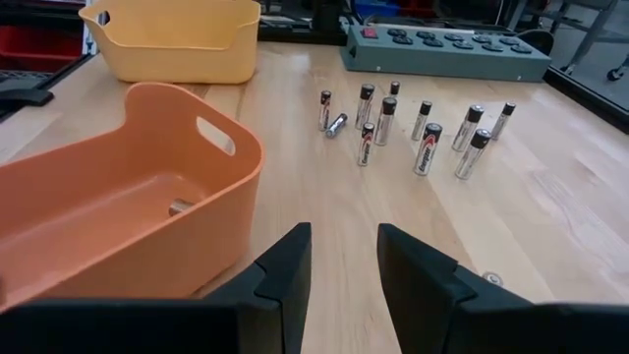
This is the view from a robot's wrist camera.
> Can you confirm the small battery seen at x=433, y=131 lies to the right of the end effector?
yes
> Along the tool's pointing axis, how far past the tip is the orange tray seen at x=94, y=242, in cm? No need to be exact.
9 cm more.
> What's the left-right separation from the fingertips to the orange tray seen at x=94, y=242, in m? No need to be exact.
Maybe 0.16 m left.
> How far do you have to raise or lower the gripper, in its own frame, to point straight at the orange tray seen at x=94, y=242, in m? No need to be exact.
Move 0.06 m down.
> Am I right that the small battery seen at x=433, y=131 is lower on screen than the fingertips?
No.
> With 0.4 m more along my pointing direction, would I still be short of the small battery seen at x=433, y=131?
no
